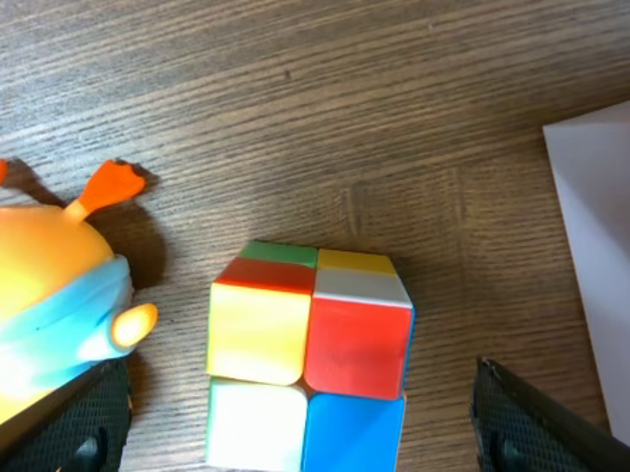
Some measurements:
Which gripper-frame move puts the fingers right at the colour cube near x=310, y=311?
Right 0.003 m, up 0.004 m, forward 0.019 m.
